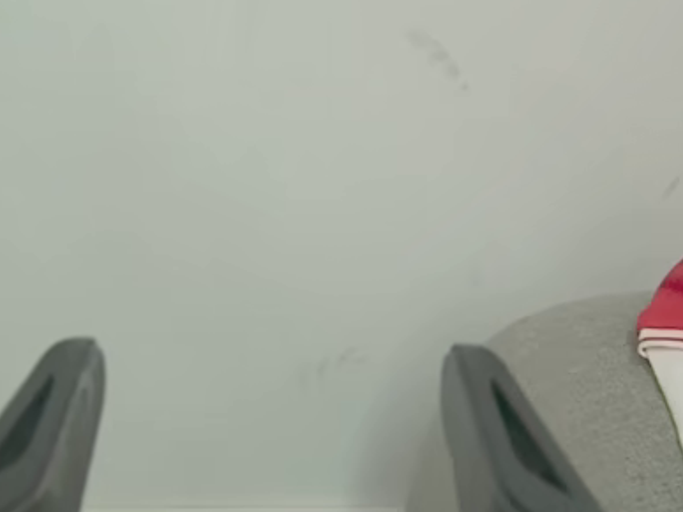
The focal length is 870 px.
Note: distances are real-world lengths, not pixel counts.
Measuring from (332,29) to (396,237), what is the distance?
14.2 centimetres

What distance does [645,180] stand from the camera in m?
0.573

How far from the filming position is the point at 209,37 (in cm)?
51.9

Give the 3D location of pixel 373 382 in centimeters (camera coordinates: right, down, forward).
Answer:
(2.1, 9.3, 63.1)

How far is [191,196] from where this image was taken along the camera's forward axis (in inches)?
22.07

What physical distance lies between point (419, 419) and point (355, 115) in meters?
0.239

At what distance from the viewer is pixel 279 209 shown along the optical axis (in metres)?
0.567

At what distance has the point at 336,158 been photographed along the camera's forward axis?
1.819ft

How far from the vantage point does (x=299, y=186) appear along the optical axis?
1.842 feet

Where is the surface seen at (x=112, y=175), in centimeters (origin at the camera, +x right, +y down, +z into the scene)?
(-15.1, -5.2, 55.1)

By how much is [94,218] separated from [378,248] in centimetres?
19.1

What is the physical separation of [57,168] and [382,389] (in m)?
0.277

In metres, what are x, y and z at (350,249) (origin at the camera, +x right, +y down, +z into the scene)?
(0.003, -0.004, 0.584)

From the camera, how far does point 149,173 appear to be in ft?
1.813

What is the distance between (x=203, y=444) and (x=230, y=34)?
1.011 ft

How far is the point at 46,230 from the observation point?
0.565 meters

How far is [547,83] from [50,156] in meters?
0.315

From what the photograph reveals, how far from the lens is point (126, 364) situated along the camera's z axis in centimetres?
61.3
